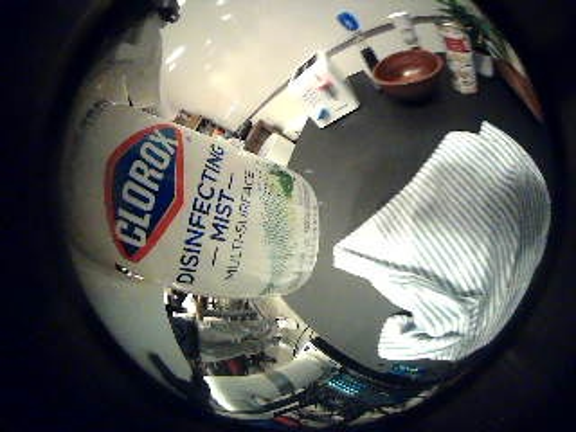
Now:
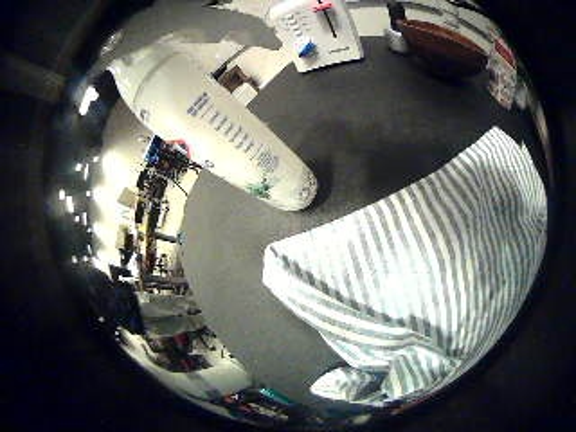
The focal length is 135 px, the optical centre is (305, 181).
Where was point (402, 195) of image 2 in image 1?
[395, 202]
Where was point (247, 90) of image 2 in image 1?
[278, 141]
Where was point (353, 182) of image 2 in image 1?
[371, 201]
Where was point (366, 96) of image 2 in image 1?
[368, 144]
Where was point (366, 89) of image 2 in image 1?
[367, 137]
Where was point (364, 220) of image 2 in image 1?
[379, 219]
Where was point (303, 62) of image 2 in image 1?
[320, 122]
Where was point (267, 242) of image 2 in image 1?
[333, 243]
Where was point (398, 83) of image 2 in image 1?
[387, 125]
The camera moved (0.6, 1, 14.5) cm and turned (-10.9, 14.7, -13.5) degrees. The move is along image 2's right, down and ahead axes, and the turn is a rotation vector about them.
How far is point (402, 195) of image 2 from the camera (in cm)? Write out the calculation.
Match in image 1: (395, 202)
Lens distortion: too large to triangulate
Depth by eye: about 10.8 cm
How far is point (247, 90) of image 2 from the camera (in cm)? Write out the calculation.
Match in image 1: (278, 141)
Lens distortion: too large to triangulate
Depth by eye: about 67.9 cm
